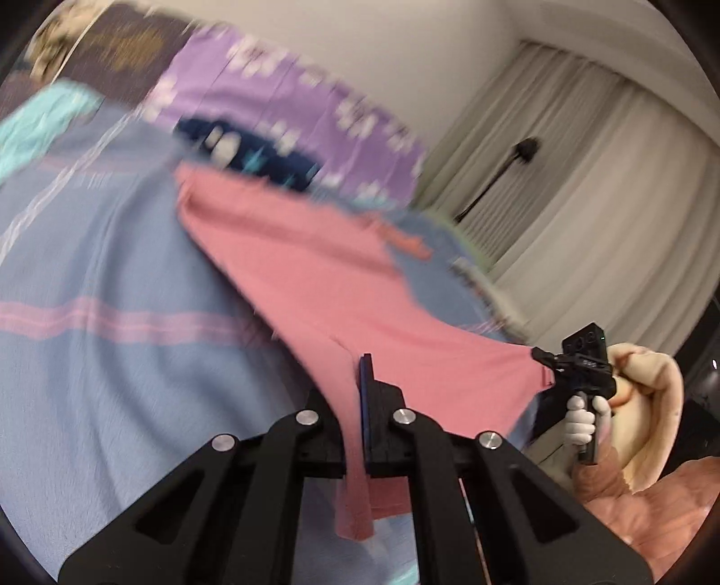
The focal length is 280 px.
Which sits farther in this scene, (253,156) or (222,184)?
(253,156)

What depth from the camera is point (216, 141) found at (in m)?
0.496

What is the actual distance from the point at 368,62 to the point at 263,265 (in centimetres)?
142.2

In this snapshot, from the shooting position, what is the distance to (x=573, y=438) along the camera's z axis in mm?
265

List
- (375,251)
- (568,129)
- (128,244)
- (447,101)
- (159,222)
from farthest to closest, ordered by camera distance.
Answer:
(447,101)
(568,129)
(375,251)
(159,222)
(128,244)

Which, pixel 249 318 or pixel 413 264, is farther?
pixel 413 264

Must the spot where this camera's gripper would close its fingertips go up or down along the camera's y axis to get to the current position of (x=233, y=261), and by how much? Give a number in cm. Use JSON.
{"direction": "up", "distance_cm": 6.9}

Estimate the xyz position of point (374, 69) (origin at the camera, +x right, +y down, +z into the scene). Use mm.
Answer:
(87, -1194, 1120)

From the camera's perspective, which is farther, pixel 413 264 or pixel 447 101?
pixel 447 101

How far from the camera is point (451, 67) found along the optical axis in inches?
49.71

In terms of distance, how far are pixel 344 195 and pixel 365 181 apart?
40.9 cm

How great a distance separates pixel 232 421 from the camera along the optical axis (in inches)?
6.30

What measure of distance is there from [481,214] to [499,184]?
0.227 meters

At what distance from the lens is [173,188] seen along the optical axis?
0.311 metres

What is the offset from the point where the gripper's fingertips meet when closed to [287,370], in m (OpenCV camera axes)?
(-0.058, 0.029, 0.091)

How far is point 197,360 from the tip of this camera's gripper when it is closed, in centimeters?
12.7

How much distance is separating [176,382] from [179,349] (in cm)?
2.9

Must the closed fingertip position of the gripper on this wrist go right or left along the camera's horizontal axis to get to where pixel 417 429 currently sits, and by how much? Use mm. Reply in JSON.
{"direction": "right", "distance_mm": 18}

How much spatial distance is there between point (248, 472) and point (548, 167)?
5.724 ft

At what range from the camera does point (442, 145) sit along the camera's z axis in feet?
5.555

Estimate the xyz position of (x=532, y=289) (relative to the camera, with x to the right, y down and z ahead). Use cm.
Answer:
(90.9, -2.7, 124.1)

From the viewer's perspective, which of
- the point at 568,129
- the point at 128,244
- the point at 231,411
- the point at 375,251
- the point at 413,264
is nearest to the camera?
the point at 231,411

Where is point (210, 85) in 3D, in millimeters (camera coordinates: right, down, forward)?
(-556, -787, 715)

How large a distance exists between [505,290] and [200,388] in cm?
149.9

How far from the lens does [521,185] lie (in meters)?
1.299

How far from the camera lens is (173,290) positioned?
20.3 cm

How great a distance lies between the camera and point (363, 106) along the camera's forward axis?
1160mm
